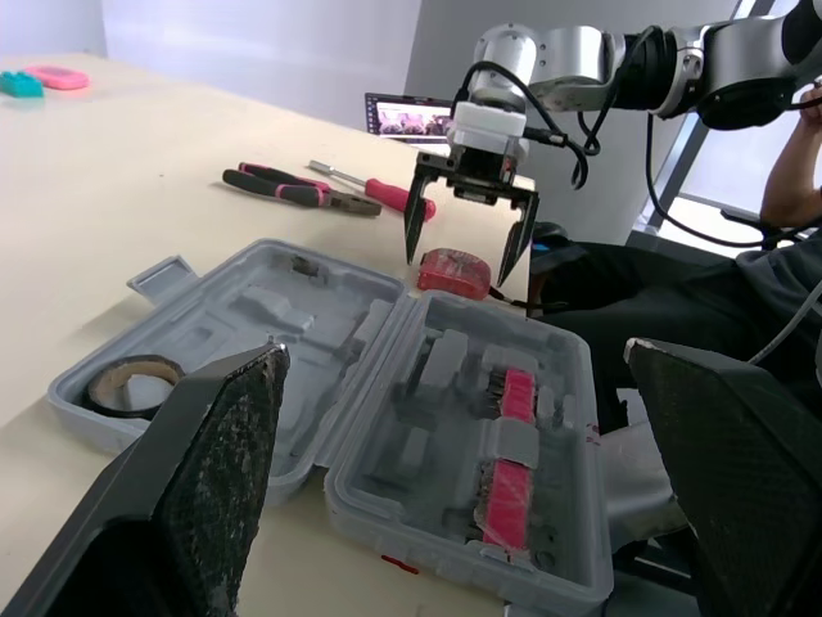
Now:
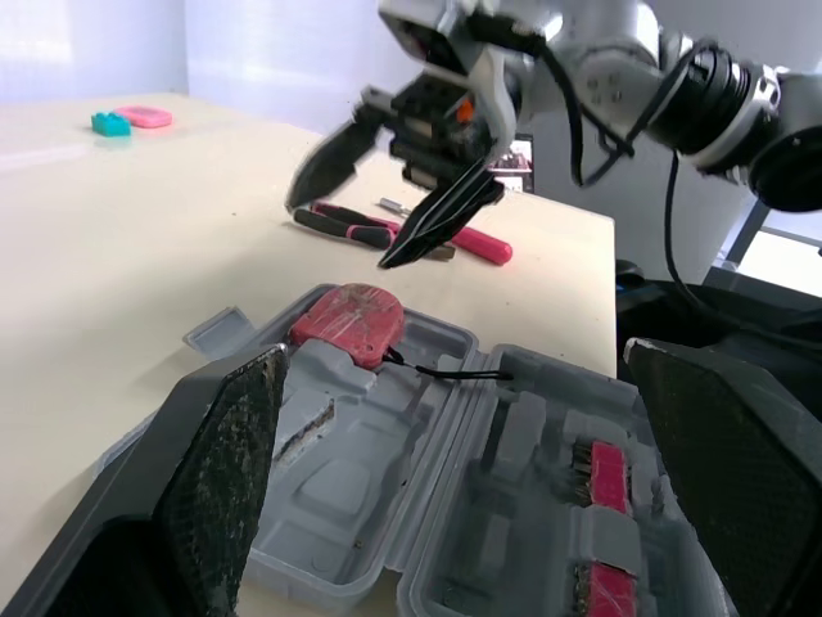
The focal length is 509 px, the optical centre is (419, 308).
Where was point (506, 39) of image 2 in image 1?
moved
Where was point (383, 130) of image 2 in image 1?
moved
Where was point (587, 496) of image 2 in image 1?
[497, 411]
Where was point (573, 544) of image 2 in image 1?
[482, 447]
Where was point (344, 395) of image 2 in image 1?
[283, 334]
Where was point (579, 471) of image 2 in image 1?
[494, 393]
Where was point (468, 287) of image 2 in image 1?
[397, 242]
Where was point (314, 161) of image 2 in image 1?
moved
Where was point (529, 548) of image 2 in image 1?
[447, 453]
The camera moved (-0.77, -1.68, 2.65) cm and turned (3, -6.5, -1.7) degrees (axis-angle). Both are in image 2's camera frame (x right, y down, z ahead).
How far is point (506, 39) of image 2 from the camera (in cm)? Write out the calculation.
In image 1: it moved, so can't triangulate
Depth by eye ≈ 21.2 cm
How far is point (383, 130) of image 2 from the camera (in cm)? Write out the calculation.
In image 1: it moved, so can't triangulate
Depth by eye ≈ 27.9 cm
